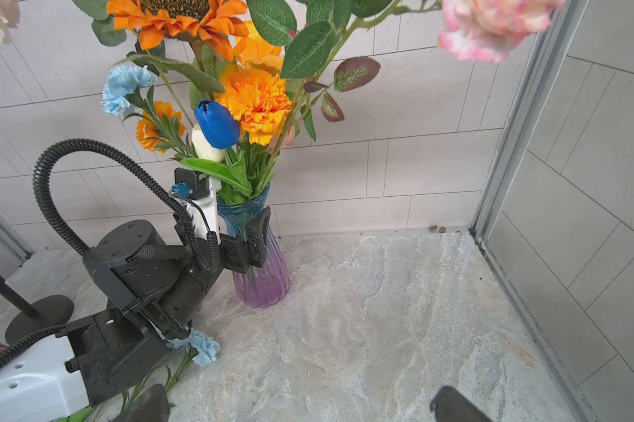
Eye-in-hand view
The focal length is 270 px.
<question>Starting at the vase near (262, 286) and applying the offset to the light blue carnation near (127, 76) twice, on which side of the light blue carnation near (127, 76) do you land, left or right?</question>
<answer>left</answer>
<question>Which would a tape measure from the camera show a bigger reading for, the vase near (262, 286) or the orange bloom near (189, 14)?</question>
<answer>the vase</answer>
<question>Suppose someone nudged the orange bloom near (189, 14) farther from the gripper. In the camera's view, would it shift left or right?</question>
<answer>left</answer>
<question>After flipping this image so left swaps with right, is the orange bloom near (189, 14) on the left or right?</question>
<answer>right</answer>
